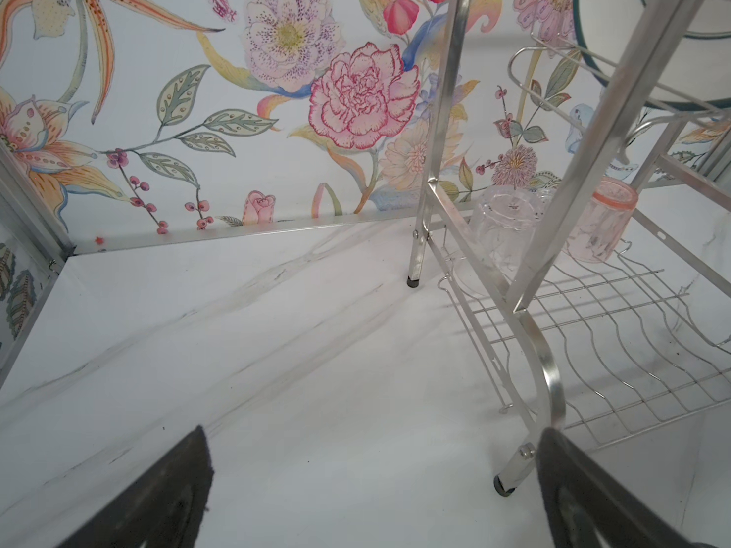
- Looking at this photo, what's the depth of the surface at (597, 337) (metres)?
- Approximately 0.402 m.
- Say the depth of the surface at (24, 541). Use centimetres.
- I'd say 26.4 cm.
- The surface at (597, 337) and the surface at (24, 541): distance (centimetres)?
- Looks like 56.5 cm.
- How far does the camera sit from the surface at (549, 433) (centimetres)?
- Around 9.1 cm.
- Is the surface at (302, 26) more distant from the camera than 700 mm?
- No
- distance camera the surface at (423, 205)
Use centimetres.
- The camera is 35.5 cm from the surface at (423, 205).
